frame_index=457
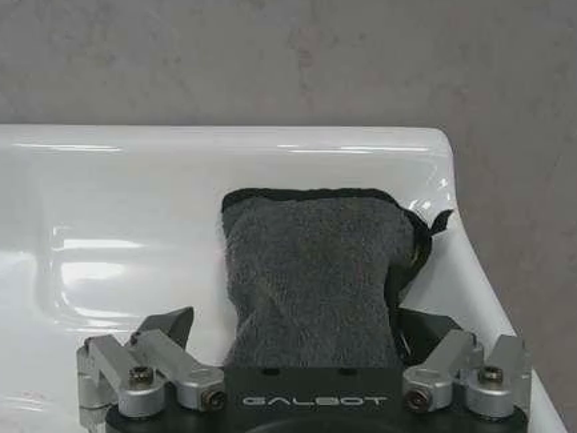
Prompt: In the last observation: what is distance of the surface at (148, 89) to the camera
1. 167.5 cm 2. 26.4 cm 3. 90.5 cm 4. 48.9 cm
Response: 2

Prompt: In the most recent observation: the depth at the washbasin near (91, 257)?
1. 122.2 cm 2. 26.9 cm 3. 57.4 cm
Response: 2

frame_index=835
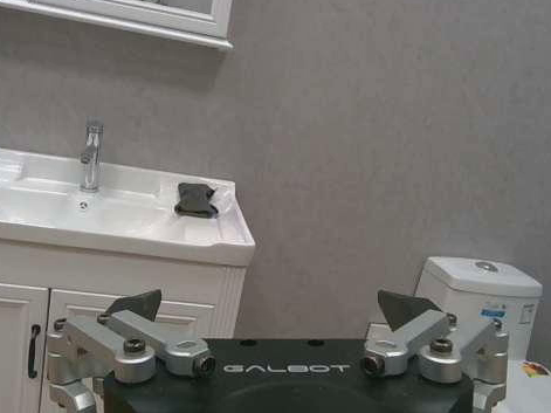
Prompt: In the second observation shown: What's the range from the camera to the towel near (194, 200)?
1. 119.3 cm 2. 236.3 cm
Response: 1

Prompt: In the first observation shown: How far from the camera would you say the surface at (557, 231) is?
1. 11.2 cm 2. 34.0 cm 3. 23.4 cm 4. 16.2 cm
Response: 2

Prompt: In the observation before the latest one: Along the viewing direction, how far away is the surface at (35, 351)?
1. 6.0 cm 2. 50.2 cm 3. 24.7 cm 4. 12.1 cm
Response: 3

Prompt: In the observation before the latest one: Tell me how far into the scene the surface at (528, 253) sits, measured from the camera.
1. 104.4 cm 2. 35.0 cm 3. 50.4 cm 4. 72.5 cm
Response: 2

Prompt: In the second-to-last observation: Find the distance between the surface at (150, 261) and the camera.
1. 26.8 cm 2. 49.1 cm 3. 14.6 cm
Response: 1

